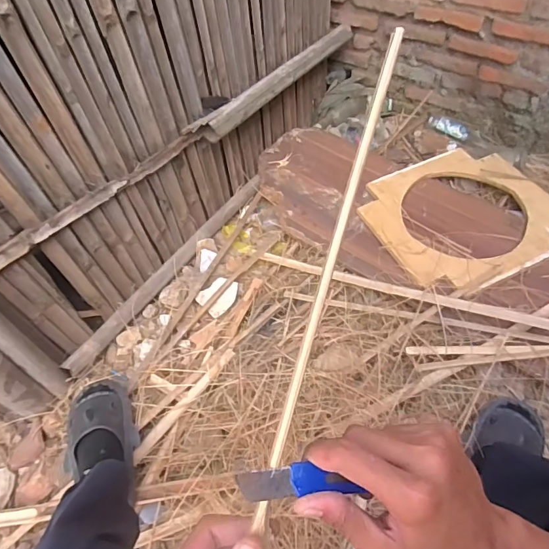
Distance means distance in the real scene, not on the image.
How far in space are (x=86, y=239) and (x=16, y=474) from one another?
19.97 inches

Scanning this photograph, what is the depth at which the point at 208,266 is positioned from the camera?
116.2cm

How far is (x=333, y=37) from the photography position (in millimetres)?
1378

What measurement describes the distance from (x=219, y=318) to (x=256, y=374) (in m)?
0.211

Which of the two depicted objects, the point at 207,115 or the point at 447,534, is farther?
the point at 207,115

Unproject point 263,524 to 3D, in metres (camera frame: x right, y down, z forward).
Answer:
(-0.007, 0.160, 0.271)

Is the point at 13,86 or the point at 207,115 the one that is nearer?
the point at 13,86

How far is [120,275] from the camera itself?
3.464 ft

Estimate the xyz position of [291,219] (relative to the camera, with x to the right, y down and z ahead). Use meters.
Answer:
(0.050, -0.160, 1.215)

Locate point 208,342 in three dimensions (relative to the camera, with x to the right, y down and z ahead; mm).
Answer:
(-162, 165, 1031)

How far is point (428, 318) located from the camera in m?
0.986

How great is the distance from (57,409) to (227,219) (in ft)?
2.193

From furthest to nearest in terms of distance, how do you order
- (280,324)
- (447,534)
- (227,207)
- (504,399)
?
(227,207) > (280,324) > (504,399) > (447,534)

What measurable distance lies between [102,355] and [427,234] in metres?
0.880

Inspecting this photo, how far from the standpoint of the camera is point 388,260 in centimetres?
110.7

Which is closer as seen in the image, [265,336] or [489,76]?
[265,336]

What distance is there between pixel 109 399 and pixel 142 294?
0.285m

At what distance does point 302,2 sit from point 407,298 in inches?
36.29

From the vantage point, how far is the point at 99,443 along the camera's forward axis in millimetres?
832

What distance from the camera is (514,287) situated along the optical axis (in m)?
1.011

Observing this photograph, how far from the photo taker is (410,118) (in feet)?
4.728

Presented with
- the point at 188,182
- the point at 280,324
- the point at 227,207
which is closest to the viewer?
the point at 280,324

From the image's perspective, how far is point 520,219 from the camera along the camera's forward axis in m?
1.140
